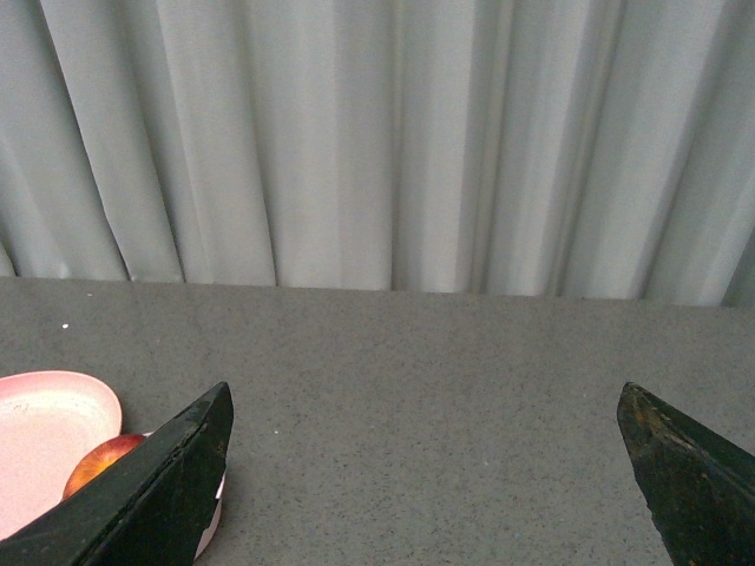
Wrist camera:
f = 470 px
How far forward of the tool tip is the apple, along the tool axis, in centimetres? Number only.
14.2
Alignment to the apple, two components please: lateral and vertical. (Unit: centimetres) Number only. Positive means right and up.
-20.5, -19.3
